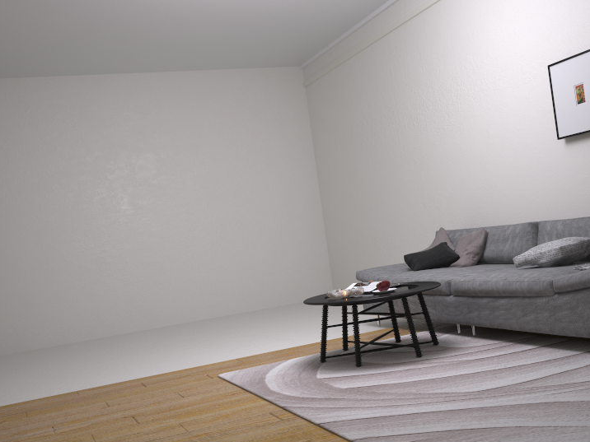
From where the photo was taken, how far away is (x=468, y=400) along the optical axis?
133 inches

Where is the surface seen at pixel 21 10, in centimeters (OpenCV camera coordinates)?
(-242, -186, 658)

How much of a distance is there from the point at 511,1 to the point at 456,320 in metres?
2.70

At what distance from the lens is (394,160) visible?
26.4ft

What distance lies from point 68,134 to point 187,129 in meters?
1.46

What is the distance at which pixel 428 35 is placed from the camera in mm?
7139

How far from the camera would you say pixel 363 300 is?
451 cm

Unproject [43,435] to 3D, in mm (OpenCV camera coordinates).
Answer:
(-1374, 1171, 4007)

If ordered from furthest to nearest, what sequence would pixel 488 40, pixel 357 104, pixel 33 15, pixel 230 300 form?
1. pixel 230 300
2. pixel 357 104
3. pixel 33 15
4. pixel 488 40

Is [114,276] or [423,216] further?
[114,276]

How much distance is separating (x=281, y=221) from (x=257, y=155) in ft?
3.04

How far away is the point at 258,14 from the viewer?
7570mm

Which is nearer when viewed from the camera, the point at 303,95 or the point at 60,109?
the point at 60,109

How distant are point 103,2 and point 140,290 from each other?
12.3 ft

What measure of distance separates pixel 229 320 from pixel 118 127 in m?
2.77

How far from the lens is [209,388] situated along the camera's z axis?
464 cm

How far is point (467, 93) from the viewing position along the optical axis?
6661 mm

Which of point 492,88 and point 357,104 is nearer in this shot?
point 492,88

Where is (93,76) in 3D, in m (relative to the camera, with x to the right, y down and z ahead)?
(-2.48, -1.78, 9.11)

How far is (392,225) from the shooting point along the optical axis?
8.26 meters

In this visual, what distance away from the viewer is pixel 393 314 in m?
4.79

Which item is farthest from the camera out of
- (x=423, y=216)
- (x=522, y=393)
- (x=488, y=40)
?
(x=423, y=216)

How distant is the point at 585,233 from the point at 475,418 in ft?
7.94
